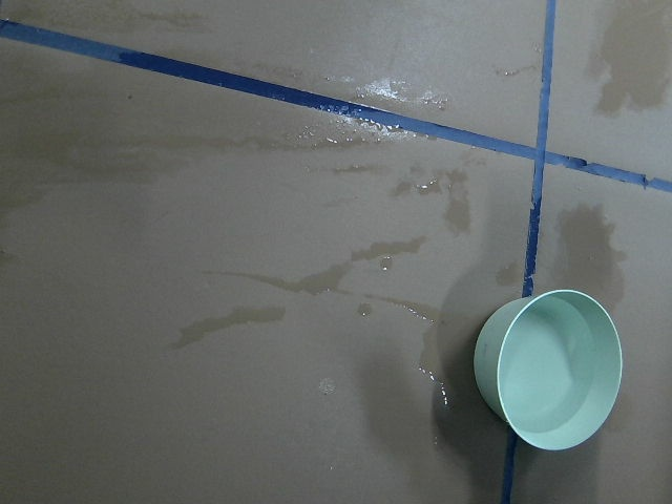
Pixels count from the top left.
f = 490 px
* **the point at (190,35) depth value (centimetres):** 31.3
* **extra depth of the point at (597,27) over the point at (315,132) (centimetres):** 9.3
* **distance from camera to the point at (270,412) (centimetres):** 33.0
